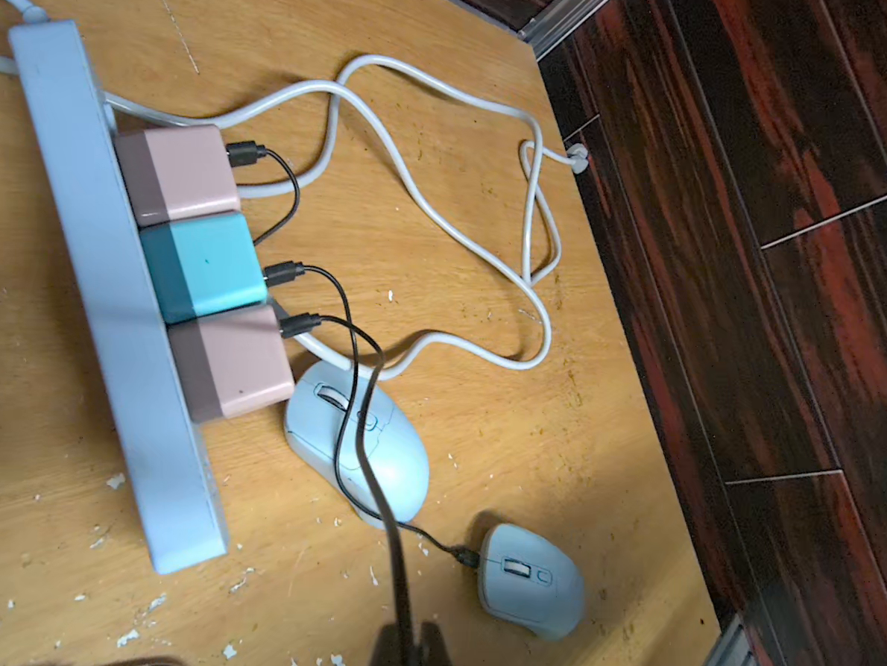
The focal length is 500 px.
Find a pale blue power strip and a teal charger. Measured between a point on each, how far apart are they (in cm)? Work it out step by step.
Pale blue power strip: at (165, 456), depth ≈ 19.7 cm
Teal charger: at (200, 254), depth ≈ 21.7 cm
Difference in the image plane ≈ 7.8 cm
Depth difference = 21.7 - 19.7 = 2.0 cm
Total distance = sqrt(difference in the image plane^2 + depth difference^2) = sqrt(7.8^2 + 2.0^2) = 8.1 cm
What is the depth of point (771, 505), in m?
0.55
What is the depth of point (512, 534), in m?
0.35
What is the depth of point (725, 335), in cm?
55.6
